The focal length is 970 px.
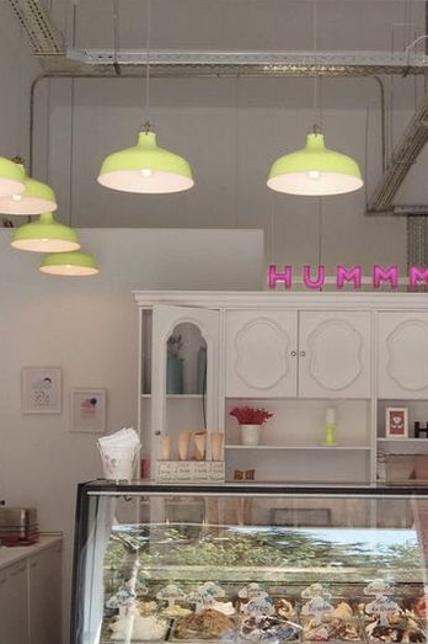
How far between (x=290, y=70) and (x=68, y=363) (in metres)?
2.81

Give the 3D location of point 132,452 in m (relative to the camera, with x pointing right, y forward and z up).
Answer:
(-0.35, 4.10, -0.55)

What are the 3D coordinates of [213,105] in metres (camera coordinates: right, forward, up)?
(0.00, 9.40, 2.02)

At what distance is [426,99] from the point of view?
20.0 feet

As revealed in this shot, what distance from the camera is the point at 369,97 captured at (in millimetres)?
9249

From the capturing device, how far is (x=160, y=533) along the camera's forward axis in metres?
3.90

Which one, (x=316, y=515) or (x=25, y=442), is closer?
(x=316, y=515)

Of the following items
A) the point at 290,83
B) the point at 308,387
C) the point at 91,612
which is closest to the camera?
the point at 91,612

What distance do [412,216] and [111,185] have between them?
18.2 feet

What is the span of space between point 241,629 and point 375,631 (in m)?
0.53

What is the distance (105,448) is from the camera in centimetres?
410

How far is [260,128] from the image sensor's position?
9.43m

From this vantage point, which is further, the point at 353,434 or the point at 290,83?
the point at 290,83

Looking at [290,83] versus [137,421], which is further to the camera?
[290,83]

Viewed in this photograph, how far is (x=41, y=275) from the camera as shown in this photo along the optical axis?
7.49m

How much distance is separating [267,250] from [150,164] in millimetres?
5330

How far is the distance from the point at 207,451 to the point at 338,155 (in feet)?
4.91

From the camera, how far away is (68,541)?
7.30 meters

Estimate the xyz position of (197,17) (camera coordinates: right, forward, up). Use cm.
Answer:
(-13, 780, 234)

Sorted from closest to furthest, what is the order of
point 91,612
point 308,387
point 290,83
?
1. point 91,612
2. point 308,387
3. point 290,83

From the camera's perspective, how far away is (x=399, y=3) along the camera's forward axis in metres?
7.38

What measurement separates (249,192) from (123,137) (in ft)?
4.19

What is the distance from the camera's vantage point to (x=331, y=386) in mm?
6553
